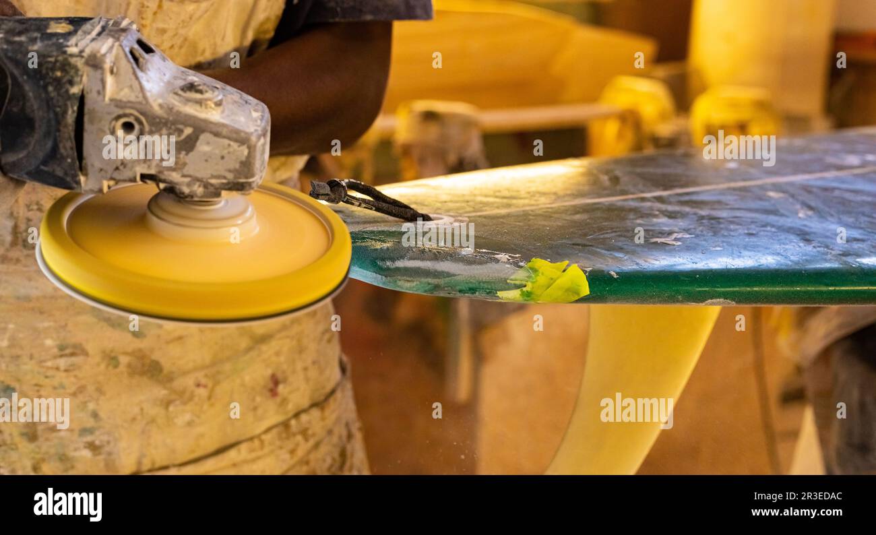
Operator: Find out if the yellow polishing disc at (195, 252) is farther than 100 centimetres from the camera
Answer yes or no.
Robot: no
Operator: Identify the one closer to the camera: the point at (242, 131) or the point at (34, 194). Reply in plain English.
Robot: In the comparison between the point at (242, 131) and the point at (34, 194), the closer to the camera is the point at (242, 131).
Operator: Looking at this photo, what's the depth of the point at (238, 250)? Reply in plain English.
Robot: The distance between the lens and the point at (238, 250) is 85.2 centimetres.
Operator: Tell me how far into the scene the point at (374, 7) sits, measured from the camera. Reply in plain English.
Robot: The distance from the camera to the point at (374, 7) is 107.4 centimetres.
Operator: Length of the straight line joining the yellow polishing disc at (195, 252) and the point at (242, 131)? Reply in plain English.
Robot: The straight-line distance between the yellow polishing disc at (195, 252) and the point at (242, 131) is 8.4 centimetres.
